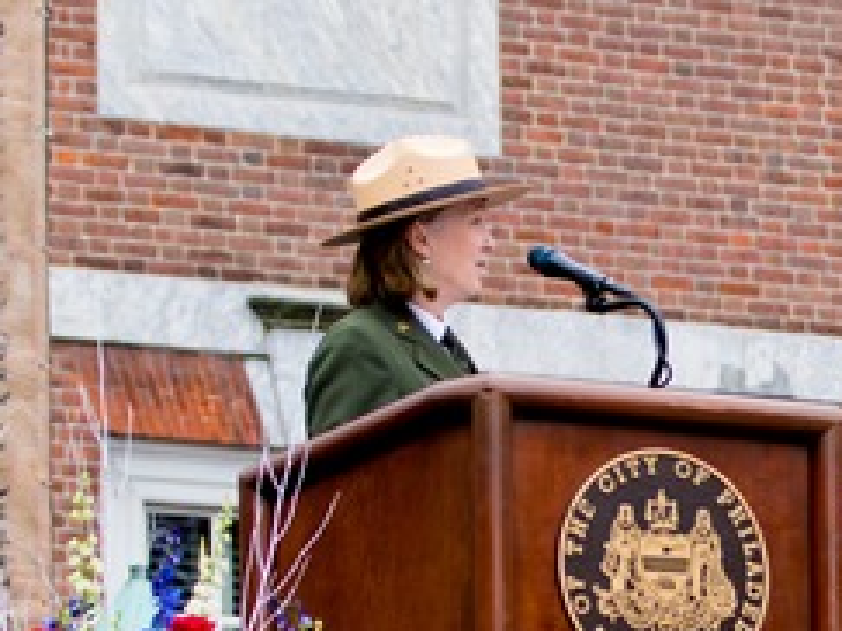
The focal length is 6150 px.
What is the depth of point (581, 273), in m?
9.53
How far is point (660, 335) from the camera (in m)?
9.62
